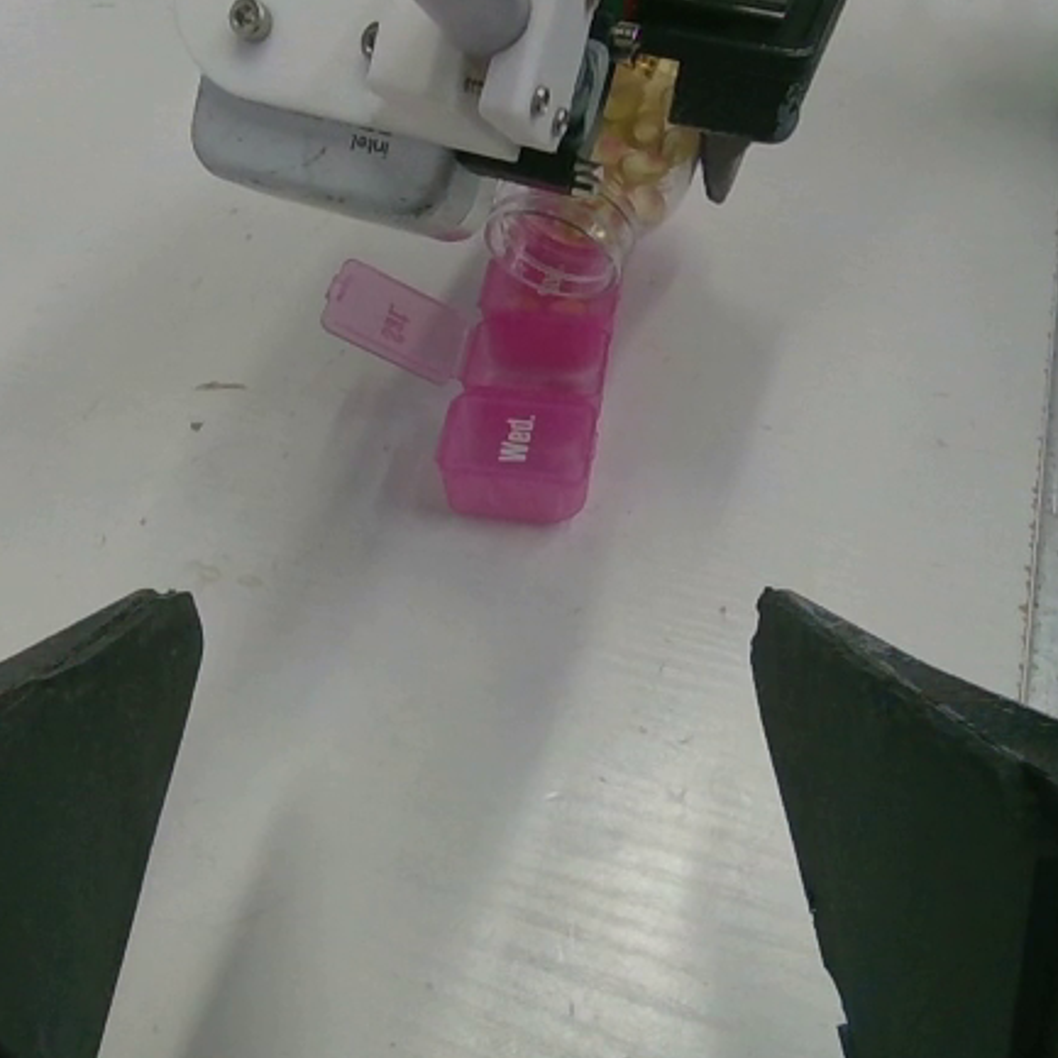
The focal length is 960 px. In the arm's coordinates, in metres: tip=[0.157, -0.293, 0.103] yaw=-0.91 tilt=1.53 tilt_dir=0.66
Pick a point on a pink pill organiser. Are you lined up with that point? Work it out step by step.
Pink pill organiser: pixel (529, 365)
Where the gripper would land if lowered vertically: (504, 804)
Error right in the image: about 0.010 m
Error up in the image: about 0.112 m
Image right, in the arm's axes = (cos(yaw), sin(yaw)) = (cos(-0.91), sin(-0.91)) = (0.614, -0.790)
Image up, in the arm's axes = (-sin(yaw), cos(yaw)) = (0.790, 0.614)
Move = error right * image right + error up * image up = 0.010 * (0.614, -0.790) + 0.112 * (0.790, 0.614) = (0.095, 0.061) m
Target = tip + move = (0.157, -0.293) + (0.095, 0.061) = (0.252, -0.232) m
Length of the move = sqrt(0.095^2 + 0.061^2) = 0.113 m
Lined up (within 0.02 m)? 0.113 >= 0.02, so no
